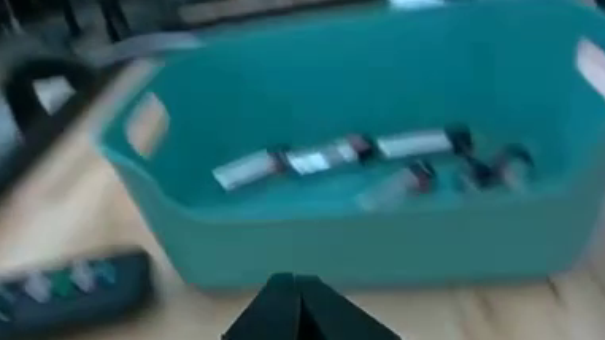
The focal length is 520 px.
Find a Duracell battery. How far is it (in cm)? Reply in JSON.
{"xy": [420, 143], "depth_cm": 28.5}
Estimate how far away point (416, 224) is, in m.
0.187
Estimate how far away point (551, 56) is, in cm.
24.0
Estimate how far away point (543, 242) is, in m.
0.184
